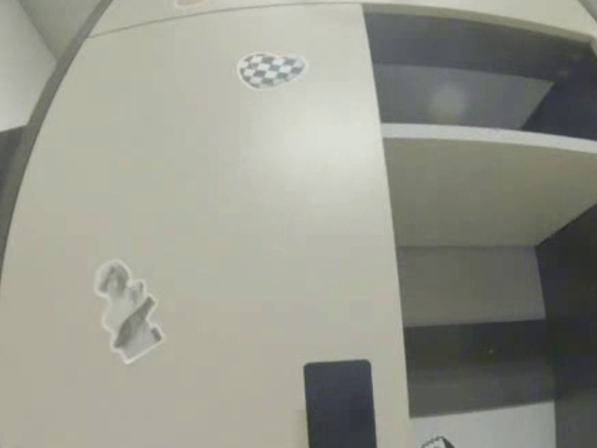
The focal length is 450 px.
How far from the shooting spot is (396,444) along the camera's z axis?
0.660ft

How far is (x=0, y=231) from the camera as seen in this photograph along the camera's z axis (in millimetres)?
285

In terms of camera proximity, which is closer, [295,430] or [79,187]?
[295,430]

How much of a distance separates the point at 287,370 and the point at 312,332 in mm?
28

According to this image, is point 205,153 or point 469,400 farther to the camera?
point 469,400

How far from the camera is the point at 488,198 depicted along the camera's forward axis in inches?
16.48

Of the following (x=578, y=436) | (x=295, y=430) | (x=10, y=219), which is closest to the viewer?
(x=295, y=430)

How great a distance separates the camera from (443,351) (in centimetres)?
50.7

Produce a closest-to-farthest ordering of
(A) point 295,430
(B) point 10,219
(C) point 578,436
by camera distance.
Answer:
(A) point 295,430 → (B) point 10,219 → (C) point 578,436

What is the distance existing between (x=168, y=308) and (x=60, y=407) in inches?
4.09

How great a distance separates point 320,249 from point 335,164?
6.9 cm

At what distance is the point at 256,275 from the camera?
0.835 ft

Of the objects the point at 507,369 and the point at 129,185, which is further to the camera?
the point at 507,369

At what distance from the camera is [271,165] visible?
0.29 m

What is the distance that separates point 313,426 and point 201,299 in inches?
4.27

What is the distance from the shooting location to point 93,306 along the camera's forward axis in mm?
252

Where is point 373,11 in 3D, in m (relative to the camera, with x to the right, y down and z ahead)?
(0.065, -0.243, 0.383)

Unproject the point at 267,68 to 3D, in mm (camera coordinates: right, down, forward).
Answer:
(-27, -144, 336)

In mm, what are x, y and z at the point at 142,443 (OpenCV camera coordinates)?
(-95, 138, 213)

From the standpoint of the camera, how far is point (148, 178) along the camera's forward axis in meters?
0.29

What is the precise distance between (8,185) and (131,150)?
0.12 m

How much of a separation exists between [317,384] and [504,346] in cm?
41.9

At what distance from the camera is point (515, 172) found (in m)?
0.36
